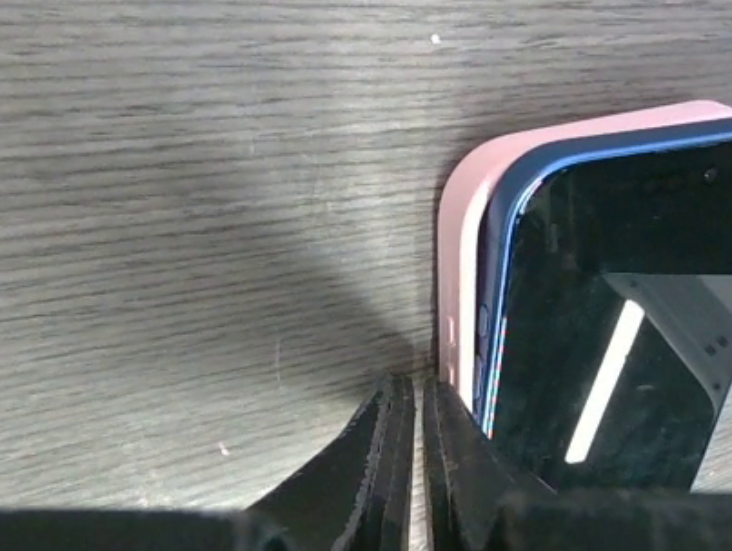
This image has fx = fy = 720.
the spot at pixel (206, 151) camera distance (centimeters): 11.2
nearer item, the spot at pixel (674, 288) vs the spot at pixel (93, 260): spot at pixel (93, 260)
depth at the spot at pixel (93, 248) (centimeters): 11.2
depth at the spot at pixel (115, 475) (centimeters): 13.2
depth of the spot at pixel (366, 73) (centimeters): 11.6
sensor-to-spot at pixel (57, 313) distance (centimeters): 11.4
